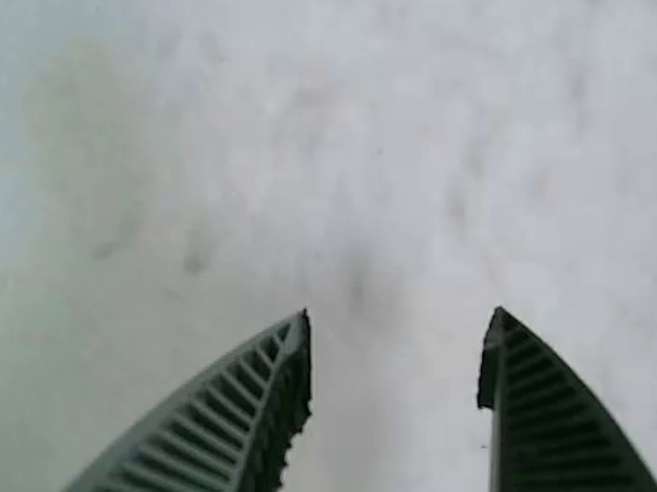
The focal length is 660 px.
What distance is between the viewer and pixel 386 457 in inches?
5.66

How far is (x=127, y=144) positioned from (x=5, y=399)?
6.8cm

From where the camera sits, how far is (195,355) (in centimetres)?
15.4

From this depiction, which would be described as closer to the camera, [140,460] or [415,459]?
[140,460]

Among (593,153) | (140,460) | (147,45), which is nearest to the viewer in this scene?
(140,460)

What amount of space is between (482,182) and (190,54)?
2.98 inches

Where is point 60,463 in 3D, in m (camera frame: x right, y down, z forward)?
(-0.063, 0.051, 0.160)

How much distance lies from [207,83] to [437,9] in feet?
0.18

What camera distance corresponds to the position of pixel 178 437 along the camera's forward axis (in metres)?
0.09

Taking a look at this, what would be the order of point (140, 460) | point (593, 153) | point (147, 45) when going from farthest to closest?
point (147, 45), point (593, 153), point (140, 460)

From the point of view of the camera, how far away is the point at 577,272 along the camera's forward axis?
0.14m

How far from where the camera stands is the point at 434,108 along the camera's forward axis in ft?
0.48

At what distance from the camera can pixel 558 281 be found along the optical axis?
0.455 ft

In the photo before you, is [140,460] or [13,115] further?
[13,115]

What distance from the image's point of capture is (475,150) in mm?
143

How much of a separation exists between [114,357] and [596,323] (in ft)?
0.35

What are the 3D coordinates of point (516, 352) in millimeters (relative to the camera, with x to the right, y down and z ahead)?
(32, 18, 113)

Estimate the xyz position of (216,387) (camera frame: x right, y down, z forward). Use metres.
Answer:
(-0.017, 0.022, 0.104)

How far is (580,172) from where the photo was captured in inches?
5.46

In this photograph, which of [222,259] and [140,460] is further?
[222,259]

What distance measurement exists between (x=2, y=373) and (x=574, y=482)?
0.442 ft

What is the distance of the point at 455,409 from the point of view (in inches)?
5.57
